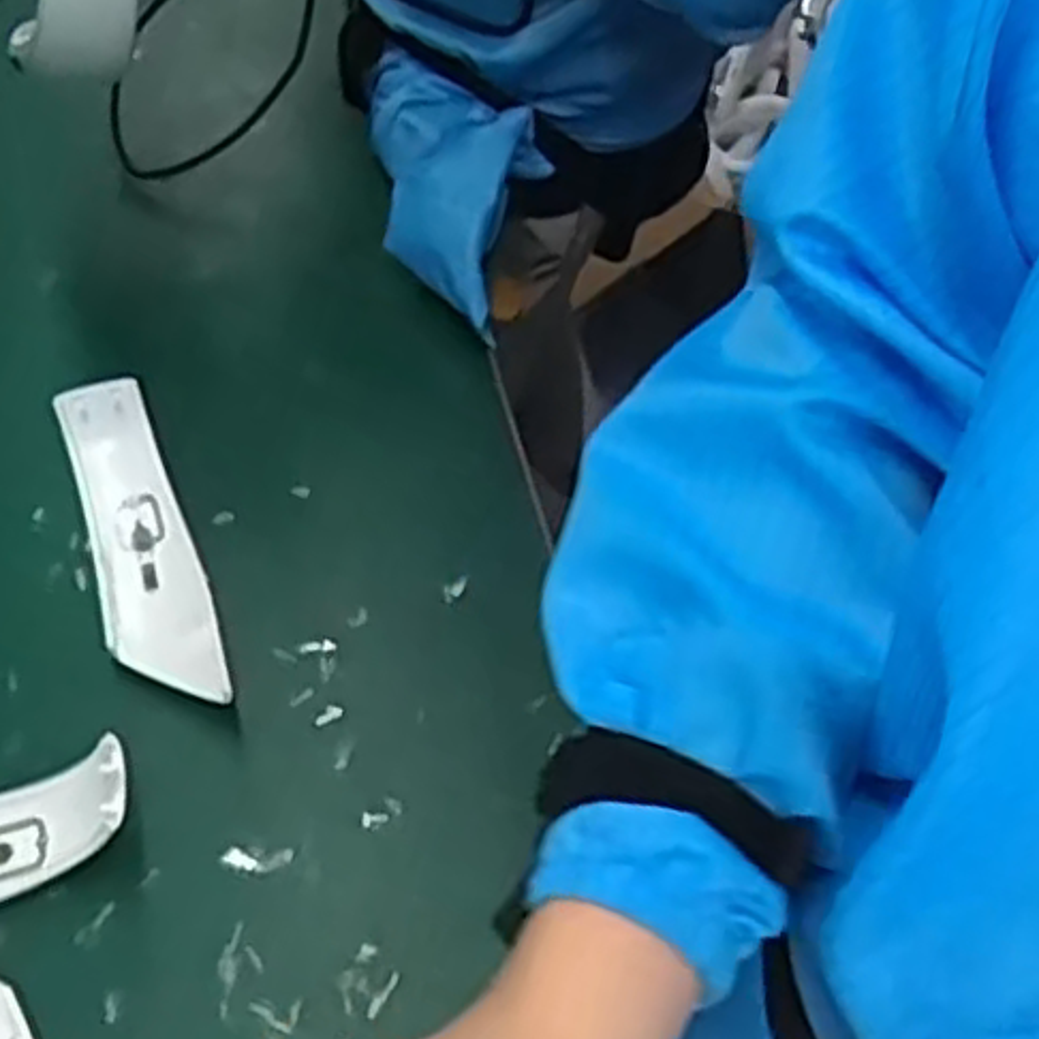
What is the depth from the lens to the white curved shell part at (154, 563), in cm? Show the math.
Opposite edges: (115, 379), (185, 696)
True size parallel to the image plane ~ 16.3 cm
Size in the image = sqrt((185 - 115)**2 + (696 - 379)**2) = 325 px
Focal length ~ 1250 px
Distance from the camera = focal length * true size / size in the image = 1250 * 16.3 / 325 = 62.7 cm
